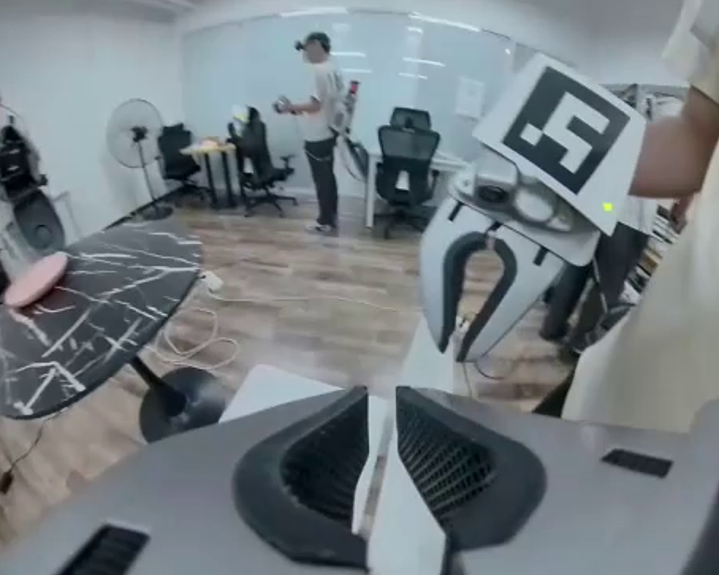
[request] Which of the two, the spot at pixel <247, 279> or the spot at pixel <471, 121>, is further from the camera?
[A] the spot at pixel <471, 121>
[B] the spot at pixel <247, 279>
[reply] A
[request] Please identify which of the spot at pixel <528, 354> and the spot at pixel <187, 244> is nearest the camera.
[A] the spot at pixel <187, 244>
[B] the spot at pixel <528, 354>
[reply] A
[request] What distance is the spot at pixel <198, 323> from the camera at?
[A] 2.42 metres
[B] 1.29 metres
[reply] B
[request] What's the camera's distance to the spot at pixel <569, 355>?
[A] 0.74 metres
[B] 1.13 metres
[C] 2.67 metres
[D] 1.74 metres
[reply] B
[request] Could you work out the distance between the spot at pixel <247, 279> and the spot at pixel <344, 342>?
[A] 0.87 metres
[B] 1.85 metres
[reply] A
